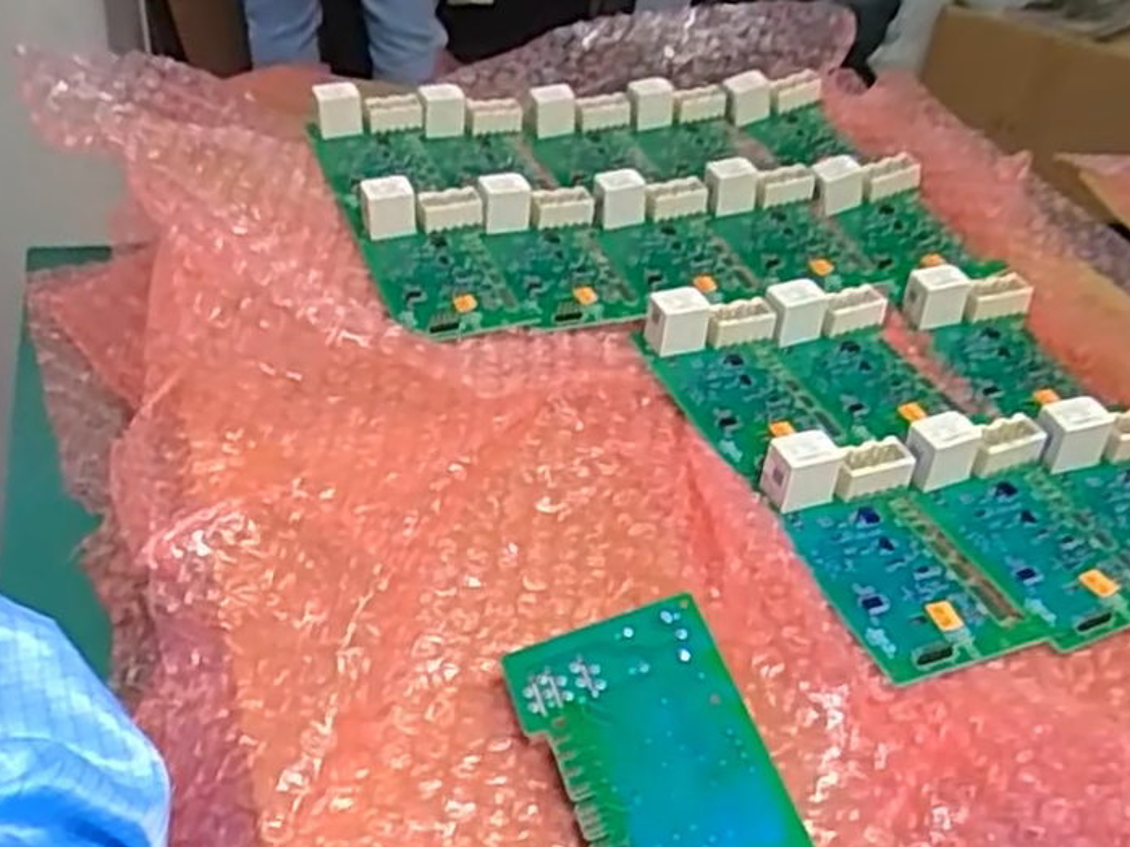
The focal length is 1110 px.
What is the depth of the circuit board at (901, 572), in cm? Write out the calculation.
Edges: (774, 438), (986, 659)
Physical size: about 10.4 cm
Size in the image = sqrt((986 - 774)^2 + (659 - 438)^2) = 306 px
Distance = focal length * physical size / size in the image = 1110 * 10.4 / 306 = 37.7 cm
